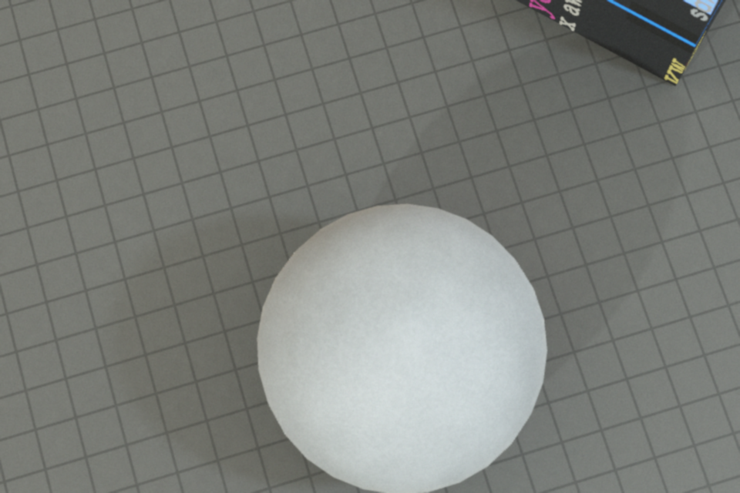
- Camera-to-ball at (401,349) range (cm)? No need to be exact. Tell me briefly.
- Depth: 33 cm.
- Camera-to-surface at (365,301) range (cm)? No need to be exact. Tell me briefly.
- Depth: 33 cm.
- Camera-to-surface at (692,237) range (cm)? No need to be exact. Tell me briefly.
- Depth: 40 cm.
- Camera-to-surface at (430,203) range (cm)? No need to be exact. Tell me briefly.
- Depth: 40 cm.
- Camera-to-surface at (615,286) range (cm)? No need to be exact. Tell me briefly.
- Depth: 40 cm.
